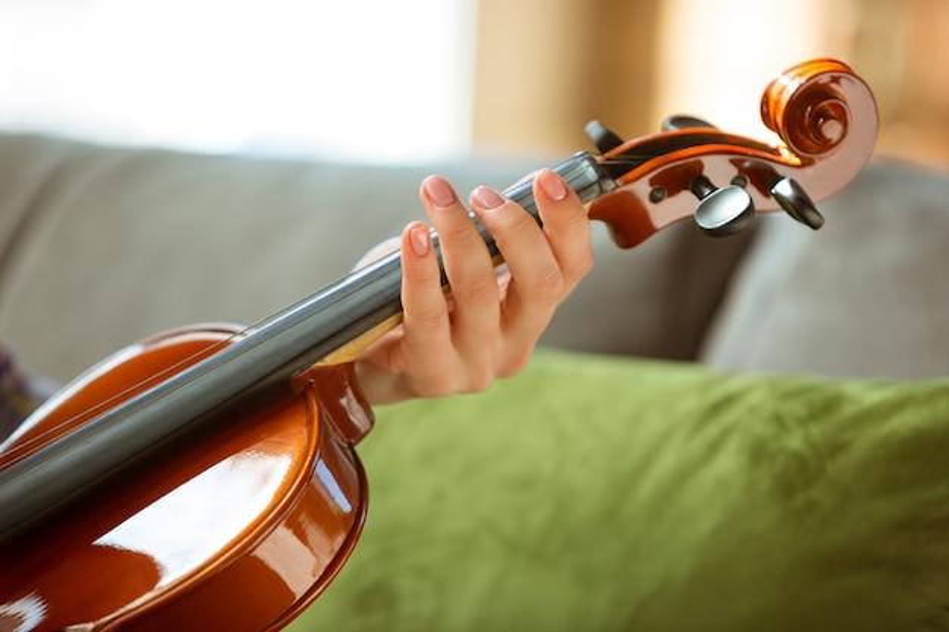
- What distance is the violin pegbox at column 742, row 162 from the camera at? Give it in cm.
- 64.3cm.
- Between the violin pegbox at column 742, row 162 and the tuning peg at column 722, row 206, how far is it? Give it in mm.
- 52mm.
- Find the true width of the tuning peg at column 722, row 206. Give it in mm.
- 24mm.
